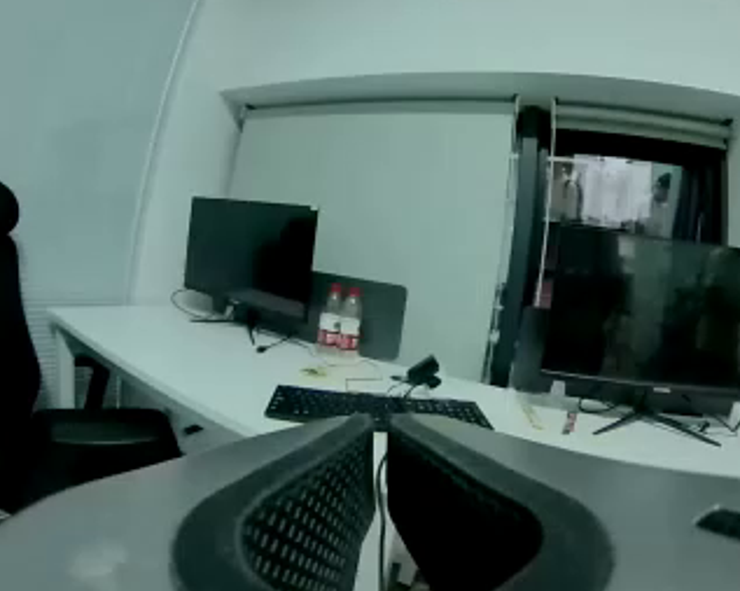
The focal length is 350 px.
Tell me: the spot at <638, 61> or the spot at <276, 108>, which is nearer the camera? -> The spot at <638, 61>
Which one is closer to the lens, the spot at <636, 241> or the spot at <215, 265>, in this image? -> The spot at <636, 241>
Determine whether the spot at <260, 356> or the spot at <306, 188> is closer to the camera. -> The spot at <260, 356>
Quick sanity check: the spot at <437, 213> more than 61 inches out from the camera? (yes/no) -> No
